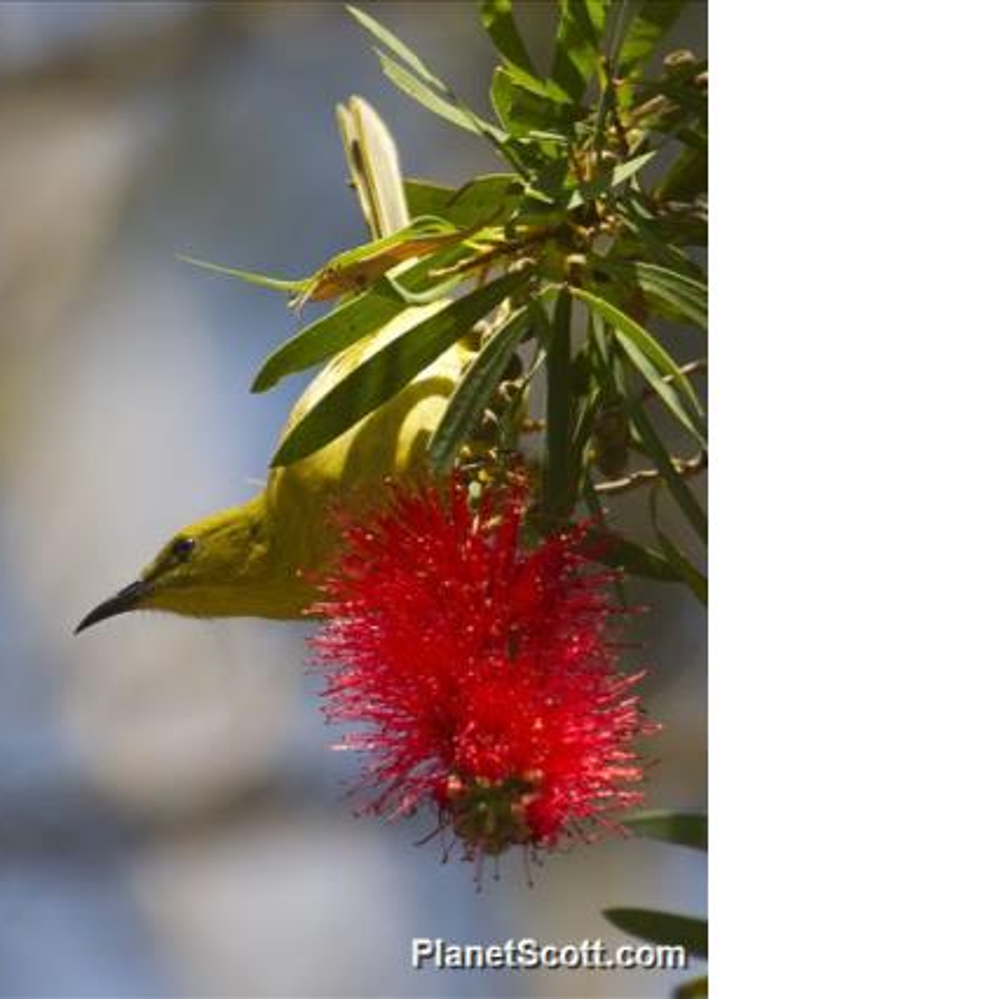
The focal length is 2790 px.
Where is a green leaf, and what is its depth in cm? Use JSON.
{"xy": [390, 369], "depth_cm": 59.1}
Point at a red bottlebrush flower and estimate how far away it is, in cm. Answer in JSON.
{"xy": [477, 669], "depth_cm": 58.1}
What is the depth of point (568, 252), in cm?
59.8
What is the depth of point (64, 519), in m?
0.76
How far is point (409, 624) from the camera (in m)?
0.59
